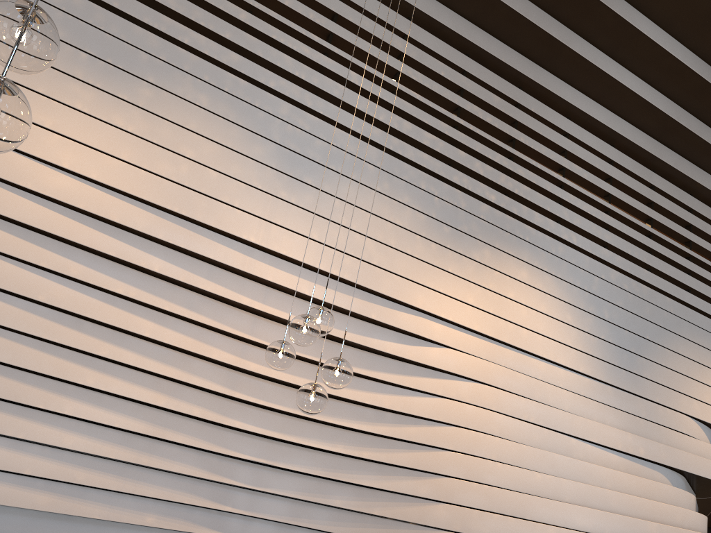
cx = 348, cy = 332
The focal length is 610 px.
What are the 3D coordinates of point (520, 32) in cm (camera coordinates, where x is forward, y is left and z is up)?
(503, -141, 246)

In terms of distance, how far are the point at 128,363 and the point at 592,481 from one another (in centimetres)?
350

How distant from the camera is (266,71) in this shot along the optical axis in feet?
13.3

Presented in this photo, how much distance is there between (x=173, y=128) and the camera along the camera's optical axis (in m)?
3.68

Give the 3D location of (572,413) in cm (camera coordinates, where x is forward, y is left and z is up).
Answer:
(487, -178, -65)

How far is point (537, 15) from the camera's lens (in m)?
4.93

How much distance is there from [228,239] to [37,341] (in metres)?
1.23

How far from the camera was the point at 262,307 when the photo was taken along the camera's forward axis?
3.92 m

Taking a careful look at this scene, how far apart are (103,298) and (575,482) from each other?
11.5 ft

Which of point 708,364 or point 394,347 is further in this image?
point 708,364

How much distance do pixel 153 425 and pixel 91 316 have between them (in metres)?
0.78

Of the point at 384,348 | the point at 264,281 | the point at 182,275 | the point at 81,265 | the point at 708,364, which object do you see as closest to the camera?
the point at 81,265

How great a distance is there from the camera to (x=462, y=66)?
5037mm

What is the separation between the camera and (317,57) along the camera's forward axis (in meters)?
4.27

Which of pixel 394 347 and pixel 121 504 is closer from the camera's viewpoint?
pixel 121 504

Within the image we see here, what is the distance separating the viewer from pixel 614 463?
16.4 ft

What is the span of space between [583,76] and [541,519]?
3764mm

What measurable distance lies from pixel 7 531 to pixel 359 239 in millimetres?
2757

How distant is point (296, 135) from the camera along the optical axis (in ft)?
13.4

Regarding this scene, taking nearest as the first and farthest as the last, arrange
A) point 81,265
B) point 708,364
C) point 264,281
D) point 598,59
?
point 81,265, point 264,281, point 598,59, point 708,364

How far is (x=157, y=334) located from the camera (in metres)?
3.67

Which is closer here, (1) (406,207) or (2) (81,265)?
(2) (81,265)

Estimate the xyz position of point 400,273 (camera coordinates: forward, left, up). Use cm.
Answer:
(432, -37, 42)
